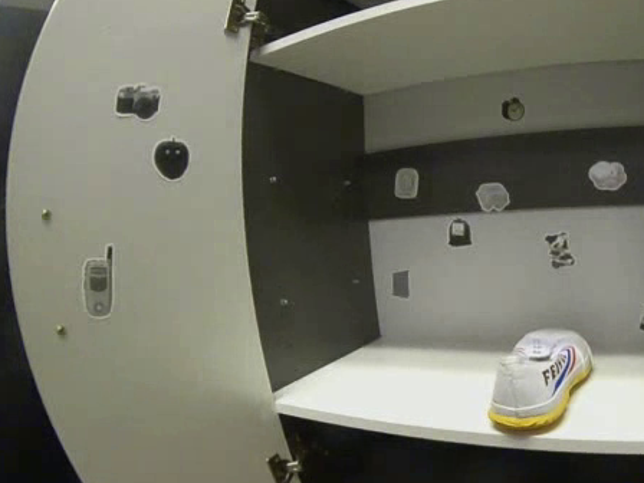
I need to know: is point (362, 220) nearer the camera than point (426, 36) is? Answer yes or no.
no

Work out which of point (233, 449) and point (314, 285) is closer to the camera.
point (233, 449)

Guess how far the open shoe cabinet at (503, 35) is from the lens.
46.8 centimeters

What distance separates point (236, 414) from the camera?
47.4 centimeters

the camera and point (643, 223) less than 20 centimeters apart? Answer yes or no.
no

